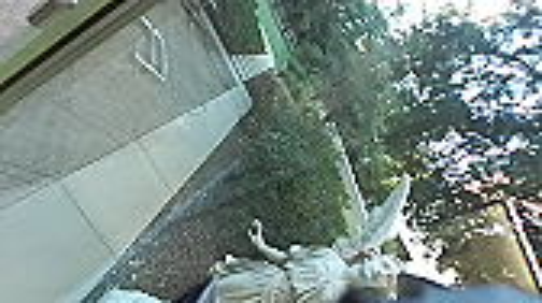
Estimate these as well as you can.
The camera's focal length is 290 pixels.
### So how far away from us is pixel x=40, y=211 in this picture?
102.6 centimeters.

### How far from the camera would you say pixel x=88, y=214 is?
108.6 centimeters.

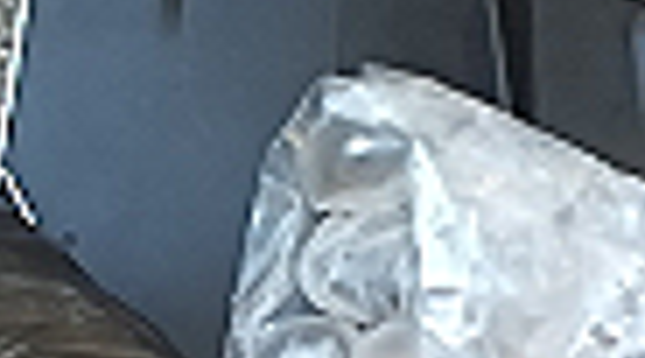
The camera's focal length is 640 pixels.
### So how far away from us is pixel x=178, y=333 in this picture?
41.6 centimeters.

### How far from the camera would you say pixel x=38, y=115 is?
40.4 centimeters.

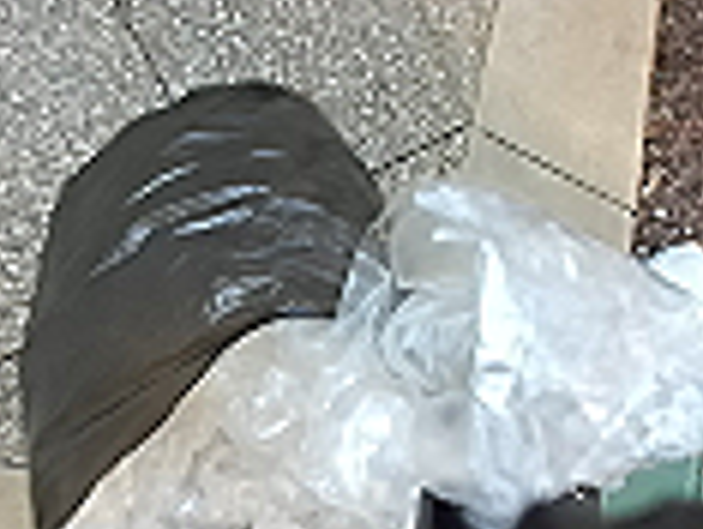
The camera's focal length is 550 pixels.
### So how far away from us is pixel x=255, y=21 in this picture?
95.5 centimeters.

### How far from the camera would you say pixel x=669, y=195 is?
156.1 centimeters.

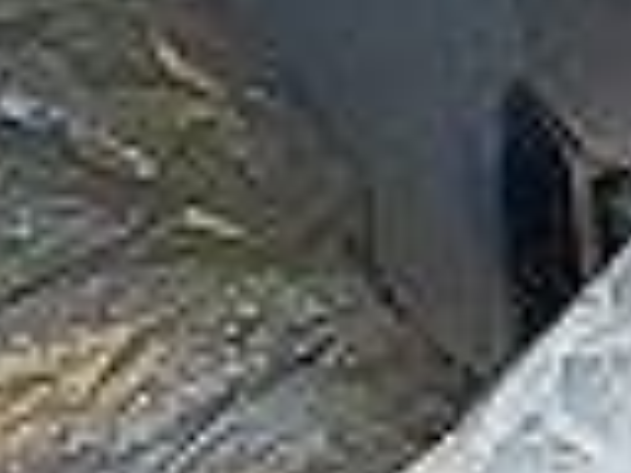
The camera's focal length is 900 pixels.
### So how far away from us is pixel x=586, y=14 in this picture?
47.1 centimeters.

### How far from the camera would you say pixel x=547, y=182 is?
44.3 centimeters.

